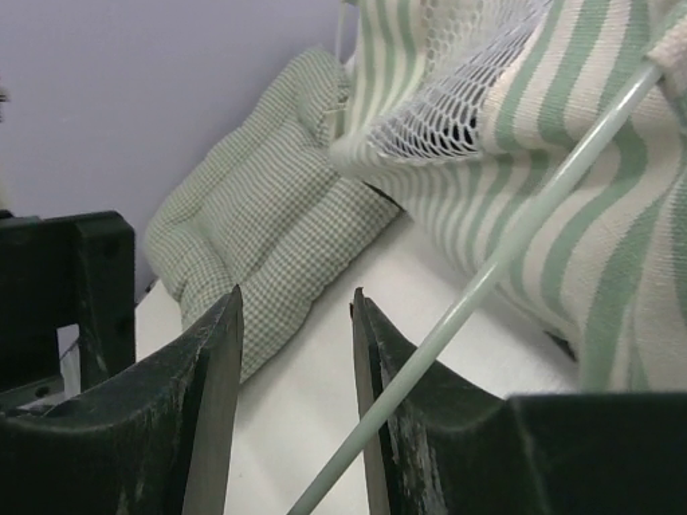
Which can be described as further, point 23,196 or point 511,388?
point 23,196

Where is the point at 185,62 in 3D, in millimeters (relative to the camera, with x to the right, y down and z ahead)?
(-207, -256, 672)

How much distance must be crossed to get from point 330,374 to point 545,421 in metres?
0.449

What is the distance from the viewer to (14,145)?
1.993ft

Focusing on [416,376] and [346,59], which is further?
[346,59]

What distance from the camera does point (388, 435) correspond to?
0.273 feet

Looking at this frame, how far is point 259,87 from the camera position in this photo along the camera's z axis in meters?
0.742

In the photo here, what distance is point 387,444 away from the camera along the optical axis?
9.0 centimetres

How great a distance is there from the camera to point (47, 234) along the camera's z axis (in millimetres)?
197

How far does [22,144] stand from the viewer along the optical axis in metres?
0.612

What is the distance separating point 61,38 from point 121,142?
0.141 metres

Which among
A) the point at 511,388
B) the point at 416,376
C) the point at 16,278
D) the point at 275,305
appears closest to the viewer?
the point at 416,376

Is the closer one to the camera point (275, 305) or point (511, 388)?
point (511, 388)

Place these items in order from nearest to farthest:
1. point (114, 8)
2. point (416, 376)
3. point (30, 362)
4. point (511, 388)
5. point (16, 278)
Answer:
point (416, 376) < point (16, 278) < point (30, 362) < point (511, 388) < point (114, 8)

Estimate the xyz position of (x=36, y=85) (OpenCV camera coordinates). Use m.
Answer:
(-0.361, -0.203, 0.594)

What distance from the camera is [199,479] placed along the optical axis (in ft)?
0.313

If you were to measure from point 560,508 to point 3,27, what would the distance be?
0.703 meters

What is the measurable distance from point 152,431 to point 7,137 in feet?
2.197

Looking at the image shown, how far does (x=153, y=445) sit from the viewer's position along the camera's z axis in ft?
0.231

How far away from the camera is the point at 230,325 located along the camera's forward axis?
0.126 metres

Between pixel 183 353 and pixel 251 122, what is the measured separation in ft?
2.071

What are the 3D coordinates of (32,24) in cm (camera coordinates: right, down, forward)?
(-35.1, -26.3, 56.6)

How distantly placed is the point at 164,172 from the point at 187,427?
68.7 cm
